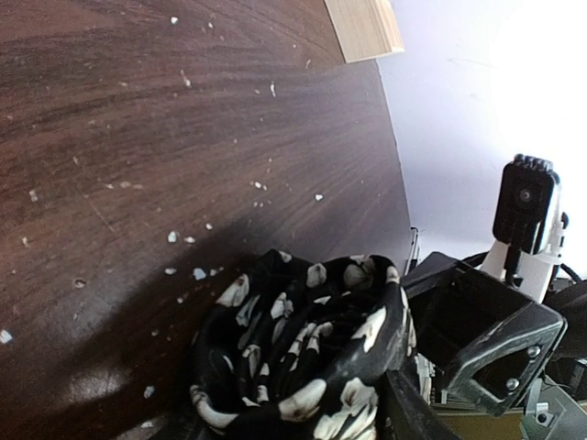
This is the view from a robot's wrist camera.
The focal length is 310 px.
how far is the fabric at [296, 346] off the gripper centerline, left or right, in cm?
Left: 0.3 cm.

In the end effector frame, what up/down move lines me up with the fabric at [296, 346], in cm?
Up: 1.7 cm.

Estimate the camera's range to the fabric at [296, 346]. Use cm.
8.9 cm.

